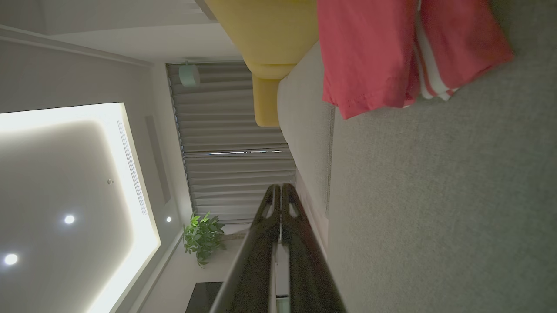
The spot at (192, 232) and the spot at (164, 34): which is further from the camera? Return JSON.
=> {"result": "spot at (192, 232)"}
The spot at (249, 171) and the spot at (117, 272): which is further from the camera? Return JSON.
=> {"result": "spot at (249, 171)"}
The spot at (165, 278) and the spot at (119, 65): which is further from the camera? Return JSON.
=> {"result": "spot at (165, 278)"}
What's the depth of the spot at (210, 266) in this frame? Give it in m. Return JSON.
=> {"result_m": 3.31}
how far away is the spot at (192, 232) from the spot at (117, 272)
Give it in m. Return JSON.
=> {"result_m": 1.11}
